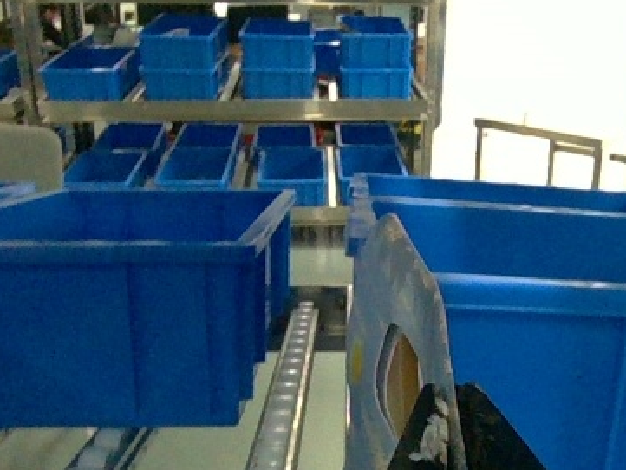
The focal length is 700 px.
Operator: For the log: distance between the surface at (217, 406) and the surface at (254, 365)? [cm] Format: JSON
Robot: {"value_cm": 8.0}
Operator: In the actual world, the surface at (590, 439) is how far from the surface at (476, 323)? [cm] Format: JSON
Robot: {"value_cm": 9.6}
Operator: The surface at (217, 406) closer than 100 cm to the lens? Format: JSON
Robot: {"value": true}
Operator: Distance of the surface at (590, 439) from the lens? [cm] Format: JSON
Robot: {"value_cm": 36.6}
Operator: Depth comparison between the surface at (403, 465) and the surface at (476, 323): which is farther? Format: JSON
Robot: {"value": "surface at (476, 323)"}
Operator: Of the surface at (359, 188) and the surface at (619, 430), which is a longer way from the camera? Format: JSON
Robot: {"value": "surface at (359, 188)"}
